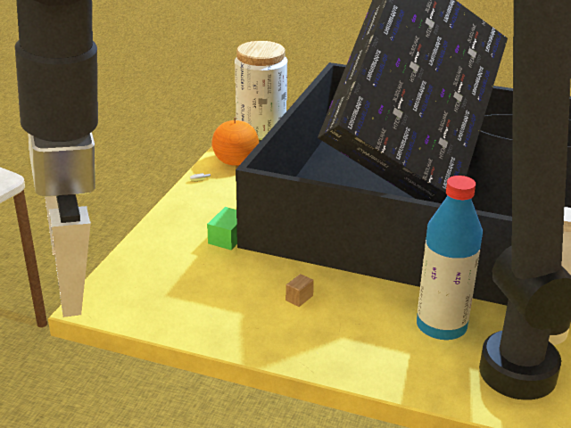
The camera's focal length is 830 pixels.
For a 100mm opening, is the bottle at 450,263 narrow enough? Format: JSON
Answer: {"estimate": true}
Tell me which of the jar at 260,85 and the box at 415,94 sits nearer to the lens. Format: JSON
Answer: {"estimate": "box"}
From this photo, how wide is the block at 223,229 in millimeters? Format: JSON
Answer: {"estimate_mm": 41}
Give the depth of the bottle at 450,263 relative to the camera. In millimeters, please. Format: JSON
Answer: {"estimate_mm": 914}
